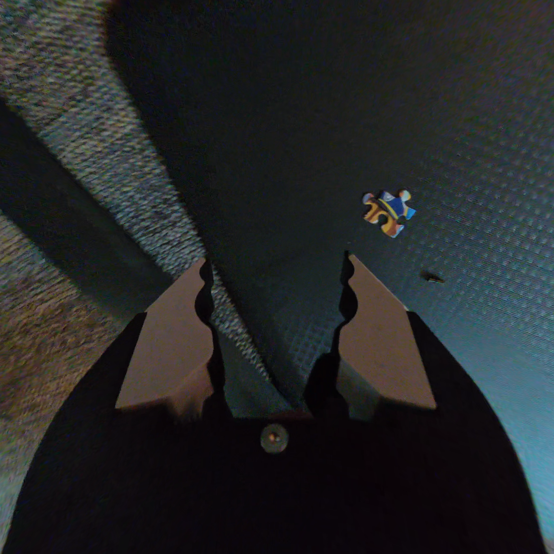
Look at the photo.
Measured from the camera, the dark mat at column 299, row 120 is 24 centimeters away.
The spot at pixel column 147, row 286 is at a depth of 30 centimeters.
Of the spot at pixel column 35, row 260 and the spot at pixel column 22, row 377, the one farther from the camera is the spot at pixel column 22, row 377.
The z-distance from the camera to the spot at pixel column 46, row 282 is 33 centimeters.
The spot at pixel column 293, row 349 lies at roughly 30 centimeters from the camera.
From the viewpoint of this photo, the spot at pixel column 193, row 26 is 23 centimeters away.
From the viewpoint of this photo, the spot at pixel column 491, row 343 is 27 centimeters away.
